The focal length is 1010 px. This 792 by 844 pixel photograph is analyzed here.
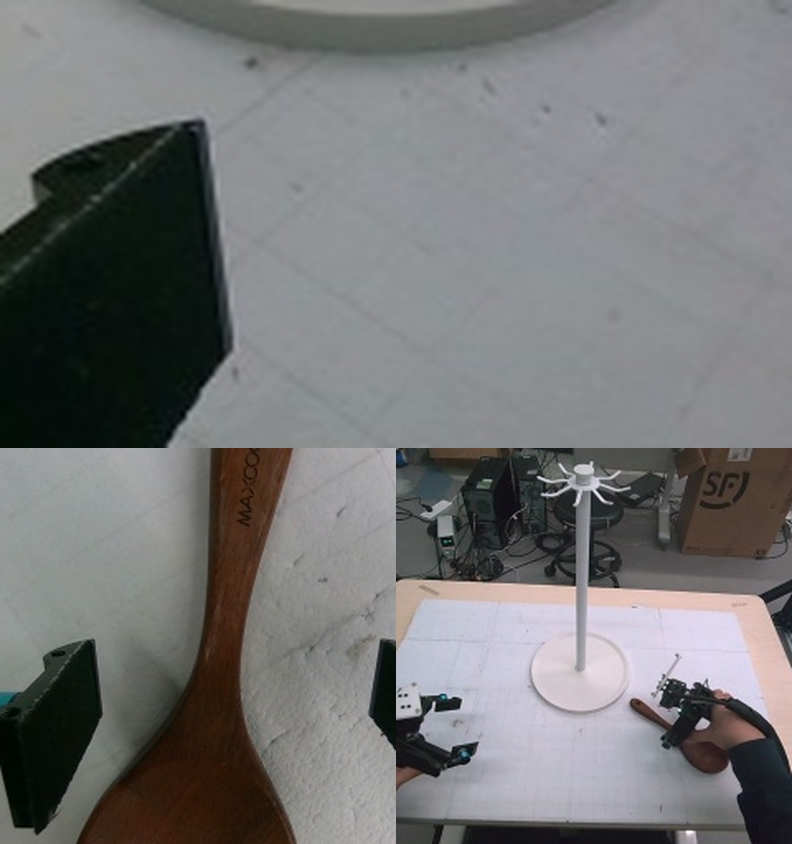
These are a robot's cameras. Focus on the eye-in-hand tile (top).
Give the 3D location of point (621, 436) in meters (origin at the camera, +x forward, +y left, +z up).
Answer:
(0.191, -0.043, -0.040)

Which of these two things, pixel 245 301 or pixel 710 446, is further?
pixel 245 301

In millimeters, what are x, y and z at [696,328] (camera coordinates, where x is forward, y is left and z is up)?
(206, -62, -22)

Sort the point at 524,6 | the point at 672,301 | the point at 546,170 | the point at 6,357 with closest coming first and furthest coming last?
1. the point at 6,357
2. the point at 672,301
3. the point at 546,170
4. the point at 524,6

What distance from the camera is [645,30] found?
0.270m

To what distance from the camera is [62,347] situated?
0.075 meters

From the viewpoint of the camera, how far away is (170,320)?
90 mm

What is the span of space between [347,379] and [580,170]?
0.244 ft

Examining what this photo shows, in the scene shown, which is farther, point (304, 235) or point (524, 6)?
point (524, 6)

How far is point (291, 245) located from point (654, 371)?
0.081 metres

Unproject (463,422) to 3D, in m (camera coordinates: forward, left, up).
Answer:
(0.195, -0.013, -0.037)

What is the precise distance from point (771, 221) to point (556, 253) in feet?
0.170

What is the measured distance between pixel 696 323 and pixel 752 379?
1.7 centimetres

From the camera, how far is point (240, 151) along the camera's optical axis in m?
0.243

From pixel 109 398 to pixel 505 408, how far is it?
0.408 ft

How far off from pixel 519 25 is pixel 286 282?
0.097 meters

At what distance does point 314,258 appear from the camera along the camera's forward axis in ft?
0.728

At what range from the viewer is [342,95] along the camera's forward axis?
0.255 m

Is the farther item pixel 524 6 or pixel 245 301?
pixel 524 6

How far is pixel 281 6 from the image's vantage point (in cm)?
26.1

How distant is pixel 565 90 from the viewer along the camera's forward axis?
0.254m

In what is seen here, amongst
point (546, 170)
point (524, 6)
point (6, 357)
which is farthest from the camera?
point (524, 6)

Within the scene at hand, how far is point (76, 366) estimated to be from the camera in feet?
0.252
